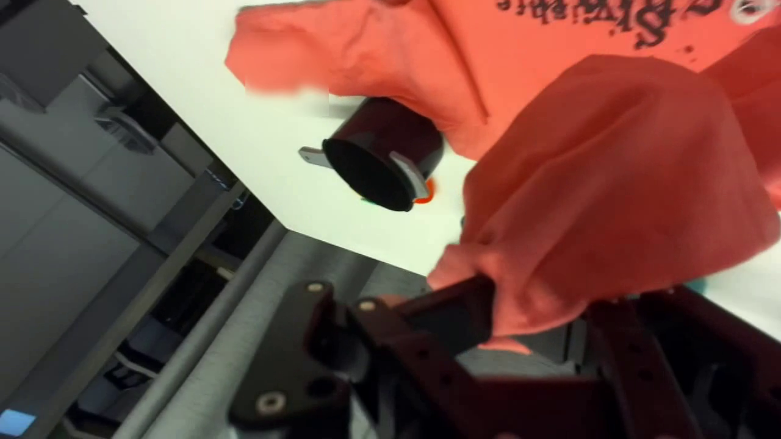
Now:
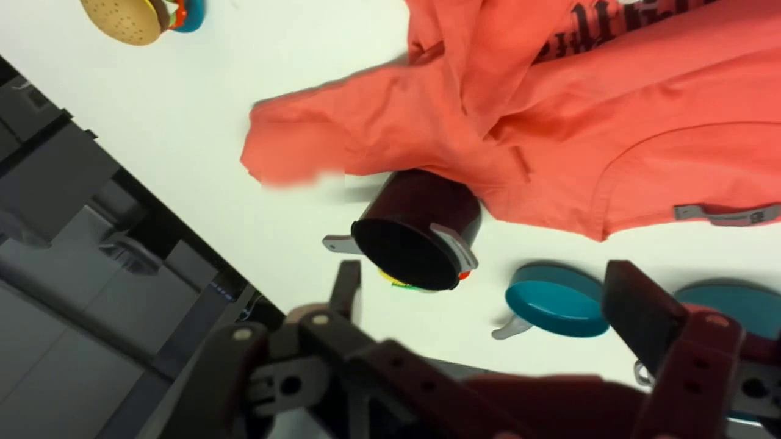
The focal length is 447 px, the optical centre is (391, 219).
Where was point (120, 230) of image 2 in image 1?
[116, 105]
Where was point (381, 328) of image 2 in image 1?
[354, 235]
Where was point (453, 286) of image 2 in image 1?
[407, 209]
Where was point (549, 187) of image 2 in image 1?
[503, 132]
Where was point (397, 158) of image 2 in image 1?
[370, 84]
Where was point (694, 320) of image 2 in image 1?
on the gripper
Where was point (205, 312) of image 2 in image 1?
[199, 196]
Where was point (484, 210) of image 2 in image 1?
[447, 143]
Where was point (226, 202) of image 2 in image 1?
[213, 99]
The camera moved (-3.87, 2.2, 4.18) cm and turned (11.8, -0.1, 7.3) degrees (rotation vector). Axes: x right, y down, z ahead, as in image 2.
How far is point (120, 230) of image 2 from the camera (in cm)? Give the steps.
Match in image 1: (116, 105)
Lens distortion: small
Without the rotation = (116, 105) rotated by (-11.8, 0.1, -7.3) degrees = (117, 234)
Disparity in y = 234 - 230 = 4 px, too small to triangulate
Estimated depth: about 247.5 cm
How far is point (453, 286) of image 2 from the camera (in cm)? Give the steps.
Match in image 1: (407, 209)
Lens distortion: small
Without the rotation = (407, 209) rotated by (-11.8, 0.1, -7.3) degrees = (413, 300)
Disparity in x = 413 - 453 = -40 px
Pixels from centre = 413 - 391 = 22 px
Depth = (focal length * move right - pixels from centre * move ahead) / disparity = (447 * (-3.87) - 22 * 4.18) / (-40) = (-1729.89 - 91.96) / (-40) = -1821.85 / (-40) = 45.5 cm
